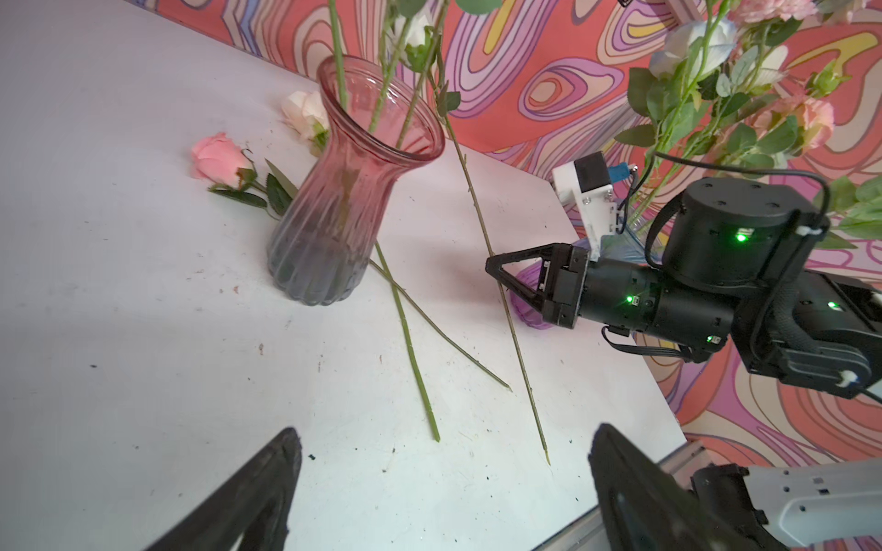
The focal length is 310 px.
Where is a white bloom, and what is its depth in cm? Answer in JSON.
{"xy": [304, 111], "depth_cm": 42.9}
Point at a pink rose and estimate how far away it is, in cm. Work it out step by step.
Location: (218, 157)
Edges: (203, 177), (235, 144)
Span in the image = √((235 - 203)² + (177 - 144)²) = 46 px
Physical span ≈ 4.8 cm
Depth = focal length × physical span / span in the image = 310 × 4.8 / 46 = 32.3 cm
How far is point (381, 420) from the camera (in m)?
0.324
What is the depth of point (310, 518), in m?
0.254
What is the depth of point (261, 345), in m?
0.298
